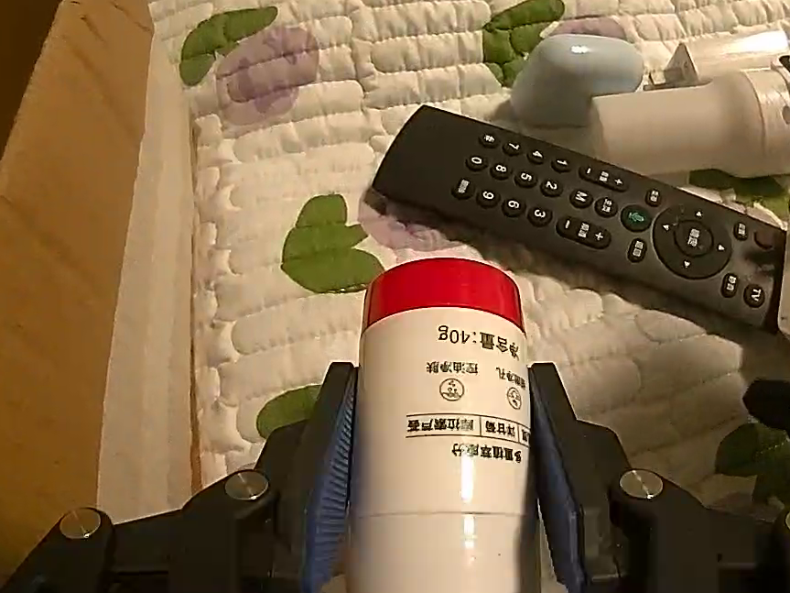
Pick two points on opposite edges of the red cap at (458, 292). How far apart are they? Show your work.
Physical span ≈ 3.0 cm
Edge pixels: (367, 291), (518, 293)
Span in the image = √((518 - 367)² + (293 - 291)²) = 151 px
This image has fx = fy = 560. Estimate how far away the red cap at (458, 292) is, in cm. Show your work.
Depth = focal length × physical span / span in the image = 560 × 3.0 / 151 = 11.1 cm
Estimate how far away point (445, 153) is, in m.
0.195
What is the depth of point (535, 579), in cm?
8.5
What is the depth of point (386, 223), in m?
0.191
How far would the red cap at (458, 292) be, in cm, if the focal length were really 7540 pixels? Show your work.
Depth = focal length × physical span / span in the image = 7540 × 3.0 / 151 = 149.8 cm
